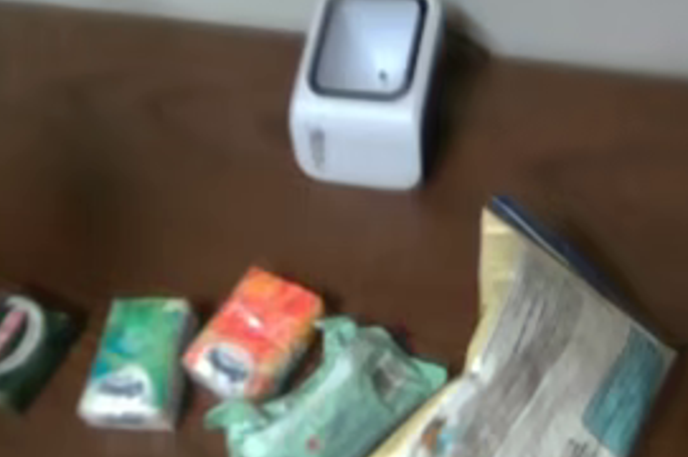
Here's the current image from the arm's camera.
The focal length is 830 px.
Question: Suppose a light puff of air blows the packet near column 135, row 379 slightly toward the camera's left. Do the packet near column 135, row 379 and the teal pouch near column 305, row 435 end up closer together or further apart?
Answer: further apart

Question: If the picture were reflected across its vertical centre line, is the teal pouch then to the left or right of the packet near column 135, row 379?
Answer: left

